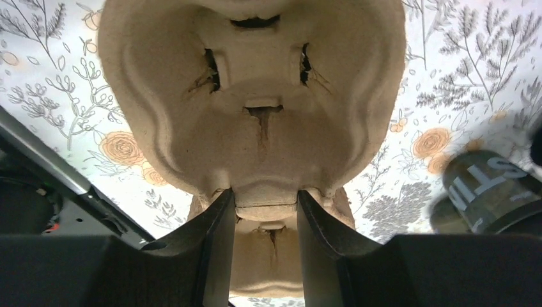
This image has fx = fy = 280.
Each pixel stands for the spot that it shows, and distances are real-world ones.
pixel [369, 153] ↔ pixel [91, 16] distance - 8 inches.
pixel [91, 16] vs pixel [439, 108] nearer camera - Pixel [91, 16].
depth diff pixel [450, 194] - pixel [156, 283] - 10 inches.
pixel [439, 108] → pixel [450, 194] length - 4 inches.
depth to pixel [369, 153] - 5 inches.
